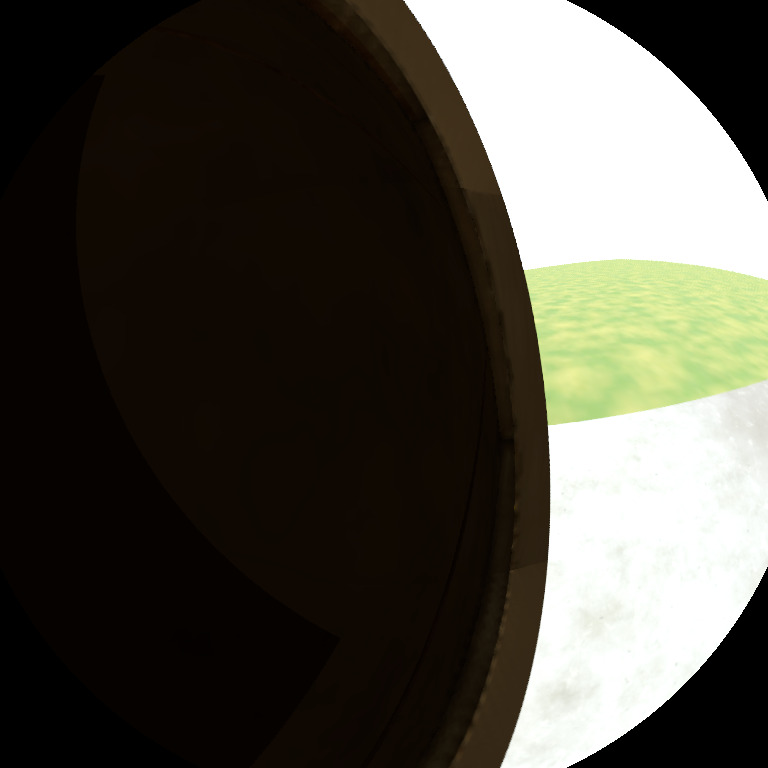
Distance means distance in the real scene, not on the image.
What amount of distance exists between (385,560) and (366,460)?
110 mm

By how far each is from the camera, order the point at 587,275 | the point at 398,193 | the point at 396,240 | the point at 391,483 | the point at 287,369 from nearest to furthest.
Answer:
the point at 287,369 < the point at 391,483 < the point at 396,240 < the point at 398,193 < the point at 587,275

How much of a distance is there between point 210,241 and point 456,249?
1.200 m

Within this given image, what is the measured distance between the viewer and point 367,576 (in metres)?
0.180

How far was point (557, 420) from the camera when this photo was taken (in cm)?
189.6

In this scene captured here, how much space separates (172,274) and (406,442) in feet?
0.860

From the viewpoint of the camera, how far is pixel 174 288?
0.274ft

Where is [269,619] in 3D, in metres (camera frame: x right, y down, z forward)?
(-0.066, 0.136, 0.092)

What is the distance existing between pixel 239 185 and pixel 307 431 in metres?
0.169

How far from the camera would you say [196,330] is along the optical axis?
9.5cm

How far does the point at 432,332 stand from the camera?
1.426ft

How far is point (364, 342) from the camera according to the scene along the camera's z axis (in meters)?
0.229

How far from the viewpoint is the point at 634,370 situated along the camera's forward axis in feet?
6.406

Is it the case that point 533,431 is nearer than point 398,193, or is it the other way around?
point 533,431

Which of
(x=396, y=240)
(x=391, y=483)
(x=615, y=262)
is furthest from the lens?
(x=615, y=262)

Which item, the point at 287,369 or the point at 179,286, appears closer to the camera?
the point at 179,286

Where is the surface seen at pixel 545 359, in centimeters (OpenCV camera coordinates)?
(223.3, -33.9, 304.9)

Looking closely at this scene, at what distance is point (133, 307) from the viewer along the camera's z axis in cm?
6.6

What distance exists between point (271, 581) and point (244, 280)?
170 millimetres

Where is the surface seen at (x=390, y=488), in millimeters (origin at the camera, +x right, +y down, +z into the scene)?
(6, 102, 237)

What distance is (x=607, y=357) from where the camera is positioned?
2.443 meters

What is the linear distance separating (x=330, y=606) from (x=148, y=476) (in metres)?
0.154

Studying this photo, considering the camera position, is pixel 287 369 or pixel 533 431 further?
pixel 287 369
